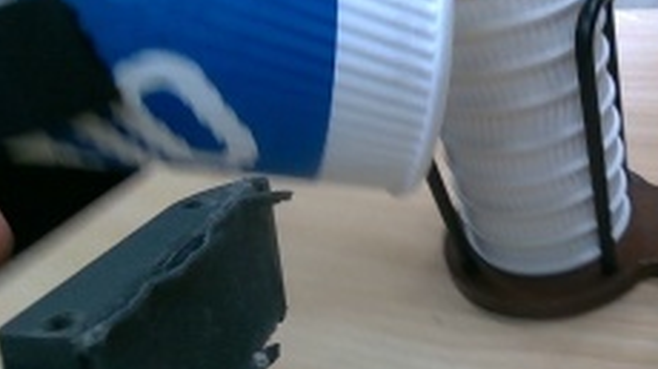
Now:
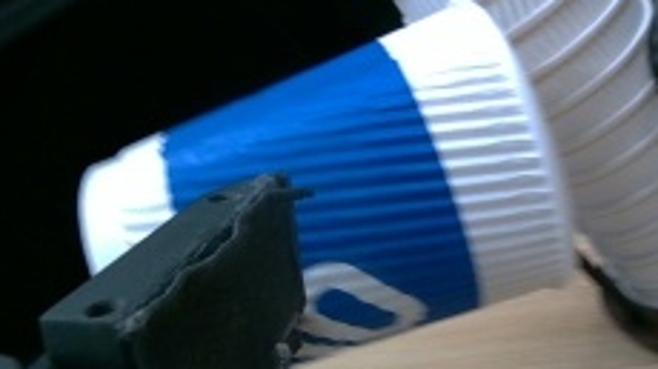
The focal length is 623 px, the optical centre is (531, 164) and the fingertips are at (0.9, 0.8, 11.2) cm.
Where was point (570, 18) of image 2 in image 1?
out of view
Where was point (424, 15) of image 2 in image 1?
out of view
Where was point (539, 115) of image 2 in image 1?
[448, 32]
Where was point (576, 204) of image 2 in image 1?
[452, 134]
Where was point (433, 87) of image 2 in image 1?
out of view
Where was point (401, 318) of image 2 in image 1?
[230, 154]
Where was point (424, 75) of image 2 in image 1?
out of view
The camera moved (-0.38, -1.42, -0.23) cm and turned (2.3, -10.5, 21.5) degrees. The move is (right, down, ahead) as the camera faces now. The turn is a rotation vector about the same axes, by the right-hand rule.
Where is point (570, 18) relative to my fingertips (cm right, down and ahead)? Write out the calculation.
Match in image 1: out of view, so can't triangulate
Depth ≈ 20.2 cm
Right of the camera = (x - centre x) × depth / focal length = (570 - 531) × 20.2 / 623 = 1.3 cm
Down from the camera = (y - centre y) × depth / focal length = (18 - 164) × 20.2 / 623 = -4.7 cm
From the fingertips = (right, down, depth) - fingertips = (1.3, -4.7, 20.2) - (0.9, 0.8, 11.2) = (0.4, -5.5, 9.0) cm
Is that point where the fingertips would close? no
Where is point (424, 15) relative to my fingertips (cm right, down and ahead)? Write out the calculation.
Match in image 1: out of view, so can't triangulate
Depth ≈ 20.6 cm
Right of the camera = (x - centre x) × depth / focal length = (424 - 531) × 20.6 / 623 = -3.5 cm
Down from the camera = (y - centre y) × depth / focal length = (15 - 164) × 20.6 / 623 = -4.9 cm
From the fingertips = (right, down, depth) - fingertips = (-3.5, -4.9, 20.6) - (0.9, 0.8, 11.2) = (-4.4, -5.7, 9.4) cm
Is that point where the fingertips would close? no
